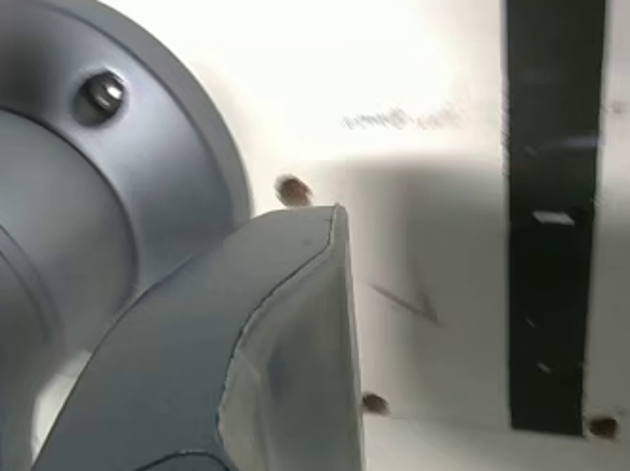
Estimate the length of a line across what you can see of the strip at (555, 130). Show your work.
True span ≈ 1.9 cm
Edges: (506, 130), (600, 130)
Apparent span = 600 − 506 = 94 px
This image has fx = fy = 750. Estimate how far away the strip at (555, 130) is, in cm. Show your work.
Distance = focal length × true span / apparent span = 750 × 1.9 / 94 = 15.2 cm
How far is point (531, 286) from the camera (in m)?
0.182
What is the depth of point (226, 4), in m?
0.163
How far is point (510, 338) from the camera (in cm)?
19.2
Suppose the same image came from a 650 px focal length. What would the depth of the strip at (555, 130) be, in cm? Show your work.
Distance = focal length × true span / apparent span = 650 × 1.9 / 94 = 13.1 cm
